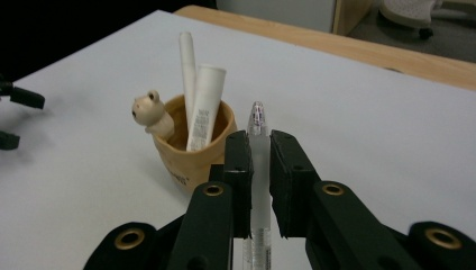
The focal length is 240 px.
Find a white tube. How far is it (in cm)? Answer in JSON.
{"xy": [210, 78], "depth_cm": 20.5}
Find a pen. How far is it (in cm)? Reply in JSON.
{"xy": [258, 135], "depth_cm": 9.5}
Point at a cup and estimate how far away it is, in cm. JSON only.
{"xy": [188, 164], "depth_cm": 19.5}
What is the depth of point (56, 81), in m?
0.451
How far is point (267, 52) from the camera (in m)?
0.414
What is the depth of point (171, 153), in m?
0.193
